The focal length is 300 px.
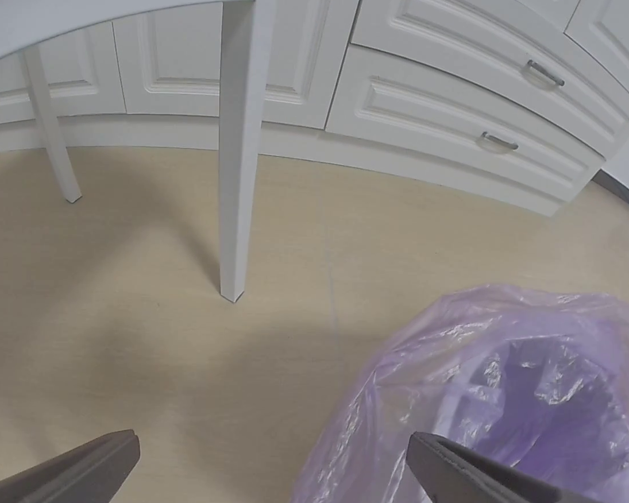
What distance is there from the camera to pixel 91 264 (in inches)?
14.86

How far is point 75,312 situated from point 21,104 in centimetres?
50.0

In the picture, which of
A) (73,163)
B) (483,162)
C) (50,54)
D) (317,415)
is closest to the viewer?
(317,415)

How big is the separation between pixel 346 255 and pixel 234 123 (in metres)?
0.34

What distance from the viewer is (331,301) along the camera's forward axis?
1.456 feet

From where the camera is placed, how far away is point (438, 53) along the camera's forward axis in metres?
0.48

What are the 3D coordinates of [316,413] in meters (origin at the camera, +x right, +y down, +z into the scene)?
(0.007, 0.196, 0.332)

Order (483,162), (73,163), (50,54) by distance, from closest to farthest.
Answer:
(50,54)
(73,163)
(483,162)

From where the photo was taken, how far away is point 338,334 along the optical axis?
0.41 meters

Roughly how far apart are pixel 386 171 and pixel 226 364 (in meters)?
0.57

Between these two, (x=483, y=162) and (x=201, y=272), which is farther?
(x=483, y=162)

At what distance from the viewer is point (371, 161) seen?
2.233ft

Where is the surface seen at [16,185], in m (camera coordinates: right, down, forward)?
(-0.612, -0.166, 0.437)

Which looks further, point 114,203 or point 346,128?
point 346,128

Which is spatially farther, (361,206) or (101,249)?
(361,206)

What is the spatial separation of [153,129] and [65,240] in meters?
0.30

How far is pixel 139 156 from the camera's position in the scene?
55.9 centimetres

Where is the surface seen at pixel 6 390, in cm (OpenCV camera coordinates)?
(-38.9, 16.7, 22.6)

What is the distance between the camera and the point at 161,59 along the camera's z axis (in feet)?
1.45

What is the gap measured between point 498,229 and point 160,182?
779mm

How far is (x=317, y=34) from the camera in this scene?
1.487ft

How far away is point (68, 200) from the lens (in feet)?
1.43

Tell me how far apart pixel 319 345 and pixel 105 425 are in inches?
11.48
